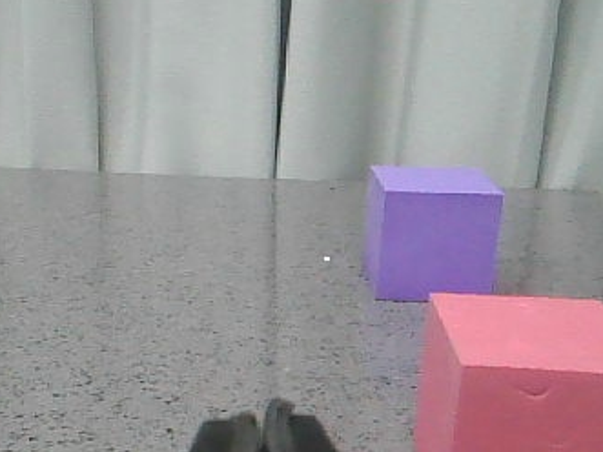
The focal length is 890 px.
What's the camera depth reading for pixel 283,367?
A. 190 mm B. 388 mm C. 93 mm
B. 388 mm
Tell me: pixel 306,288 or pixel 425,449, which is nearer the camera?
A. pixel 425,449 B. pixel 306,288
A. pixel 425,449
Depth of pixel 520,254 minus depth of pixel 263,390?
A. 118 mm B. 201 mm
B. 201 mm
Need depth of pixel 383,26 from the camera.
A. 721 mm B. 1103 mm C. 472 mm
A. 721 mm
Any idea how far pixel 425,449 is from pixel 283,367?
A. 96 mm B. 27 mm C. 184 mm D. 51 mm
A. 96 mm
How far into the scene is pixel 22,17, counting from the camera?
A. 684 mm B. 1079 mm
A. 684 mm
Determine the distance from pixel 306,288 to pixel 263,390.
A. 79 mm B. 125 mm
B. 125 mm
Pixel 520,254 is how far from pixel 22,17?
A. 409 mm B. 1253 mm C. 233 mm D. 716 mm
A. 409 mm
